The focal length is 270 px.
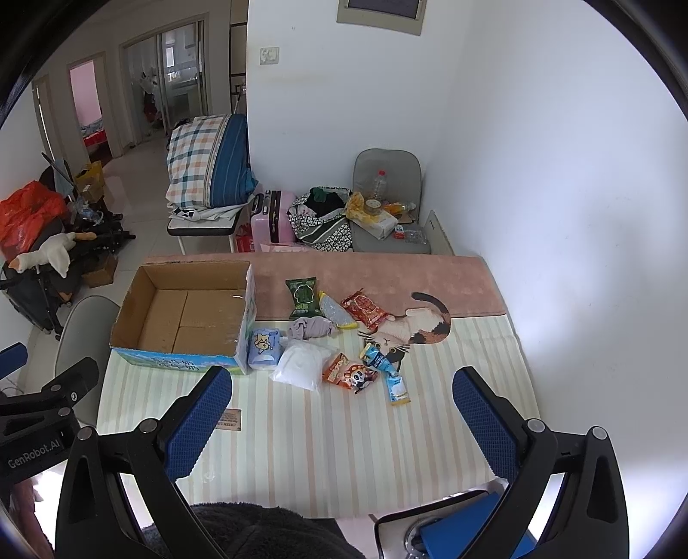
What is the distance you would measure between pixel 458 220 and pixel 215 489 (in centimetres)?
124.1

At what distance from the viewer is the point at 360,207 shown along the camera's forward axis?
130.8 centimetres

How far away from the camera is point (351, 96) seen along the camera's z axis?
3.303 ft

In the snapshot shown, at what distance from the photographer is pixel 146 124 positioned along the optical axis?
3.12 m

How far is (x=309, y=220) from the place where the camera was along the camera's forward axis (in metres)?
1.32

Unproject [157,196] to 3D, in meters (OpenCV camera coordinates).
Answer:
(-1.891, -0.993, 2.097)

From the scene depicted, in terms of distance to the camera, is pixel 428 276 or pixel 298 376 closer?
pixel 298 376

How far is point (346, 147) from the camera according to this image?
1234mm

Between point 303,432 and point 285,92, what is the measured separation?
1.33m

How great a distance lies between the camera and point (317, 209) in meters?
1.37

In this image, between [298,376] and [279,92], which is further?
[279,92]

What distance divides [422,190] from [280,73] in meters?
1.00

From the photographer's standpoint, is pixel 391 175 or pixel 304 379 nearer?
pixel 304 379

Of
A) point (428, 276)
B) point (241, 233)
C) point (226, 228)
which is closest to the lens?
point (428, 276)

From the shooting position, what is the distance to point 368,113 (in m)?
1.08

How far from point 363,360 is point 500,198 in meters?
0.70

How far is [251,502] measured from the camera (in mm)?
379

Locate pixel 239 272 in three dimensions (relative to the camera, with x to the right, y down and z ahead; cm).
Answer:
(-25.8, -5.1, 62.9)

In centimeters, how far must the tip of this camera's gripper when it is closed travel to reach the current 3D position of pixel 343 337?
50.8

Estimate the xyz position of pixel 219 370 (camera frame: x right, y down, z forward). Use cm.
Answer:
(-5.4, 3.4, 10.4)

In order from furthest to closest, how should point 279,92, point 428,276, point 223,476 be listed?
point 279,92 > point 428,276 > point 223,476

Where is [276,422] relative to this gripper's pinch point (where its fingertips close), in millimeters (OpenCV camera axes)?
(-138, 232, 362)

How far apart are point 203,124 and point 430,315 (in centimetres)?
150.1

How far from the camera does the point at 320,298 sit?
25.82 inches

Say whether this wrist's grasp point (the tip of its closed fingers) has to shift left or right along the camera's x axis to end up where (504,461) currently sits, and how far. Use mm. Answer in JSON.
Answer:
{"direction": "right", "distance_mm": 54}

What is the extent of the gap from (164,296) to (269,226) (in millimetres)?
724

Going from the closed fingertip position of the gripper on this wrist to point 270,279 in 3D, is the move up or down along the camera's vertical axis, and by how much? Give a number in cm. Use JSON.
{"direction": "up", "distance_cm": 7.5}
